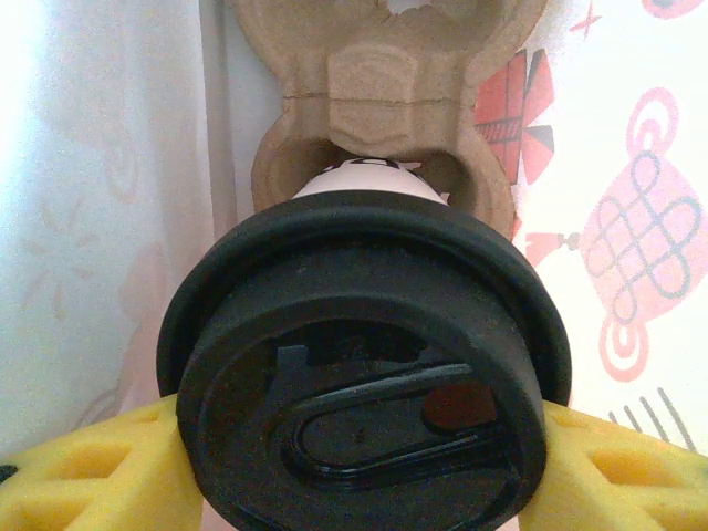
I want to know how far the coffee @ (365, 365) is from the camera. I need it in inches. Somewhere near 2.8 inches.
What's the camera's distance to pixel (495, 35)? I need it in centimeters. Around 12.2 centimeters.
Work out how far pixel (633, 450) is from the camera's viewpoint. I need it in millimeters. I'd estimate 69 millimeters.
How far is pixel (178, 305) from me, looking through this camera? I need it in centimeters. 8.1 centimeters, roughly.
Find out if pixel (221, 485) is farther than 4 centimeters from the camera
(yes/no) Yes.
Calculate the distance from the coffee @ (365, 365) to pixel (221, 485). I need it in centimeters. That's roughly 3.8 centimeters.
